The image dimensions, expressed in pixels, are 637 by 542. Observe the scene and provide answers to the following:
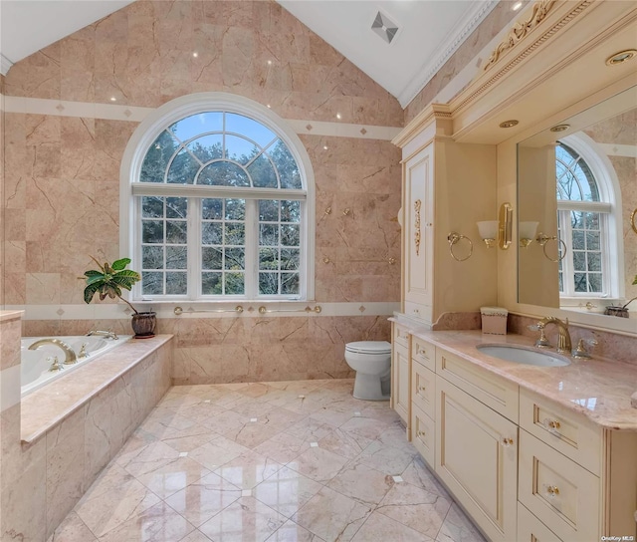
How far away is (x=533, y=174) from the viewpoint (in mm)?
1919

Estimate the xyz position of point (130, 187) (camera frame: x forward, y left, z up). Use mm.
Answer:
(3211, 1803, 799)

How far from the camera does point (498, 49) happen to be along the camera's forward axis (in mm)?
1577

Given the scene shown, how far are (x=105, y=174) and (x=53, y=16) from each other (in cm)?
131

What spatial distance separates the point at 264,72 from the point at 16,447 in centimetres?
344

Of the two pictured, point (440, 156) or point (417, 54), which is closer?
point (440, 156)

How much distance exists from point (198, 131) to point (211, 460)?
3.02 meters

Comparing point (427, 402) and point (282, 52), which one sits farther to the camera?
point (282, 52)

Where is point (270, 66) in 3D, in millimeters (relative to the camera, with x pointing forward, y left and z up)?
(3361, 486, 2057)

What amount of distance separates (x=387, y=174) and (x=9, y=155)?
355 cm

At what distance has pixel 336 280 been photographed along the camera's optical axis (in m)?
3.47

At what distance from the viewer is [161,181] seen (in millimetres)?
3385

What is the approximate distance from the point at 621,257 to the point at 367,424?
184 centimetres

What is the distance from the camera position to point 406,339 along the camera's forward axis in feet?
7.59

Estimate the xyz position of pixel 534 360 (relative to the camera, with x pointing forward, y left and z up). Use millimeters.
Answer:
(1638, -1061, -437)

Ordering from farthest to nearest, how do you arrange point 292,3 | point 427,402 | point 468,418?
point 292,3
point 427,402
point 468,418

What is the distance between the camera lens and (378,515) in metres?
1.56

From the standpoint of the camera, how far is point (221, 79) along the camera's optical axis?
330 cm

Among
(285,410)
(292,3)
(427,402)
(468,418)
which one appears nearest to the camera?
(468,418)

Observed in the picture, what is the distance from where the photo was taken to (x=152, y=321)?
3.11 metres

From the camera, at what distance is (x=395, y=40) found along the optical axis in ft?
9.53

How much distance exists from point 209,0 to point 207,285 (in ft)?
9.13
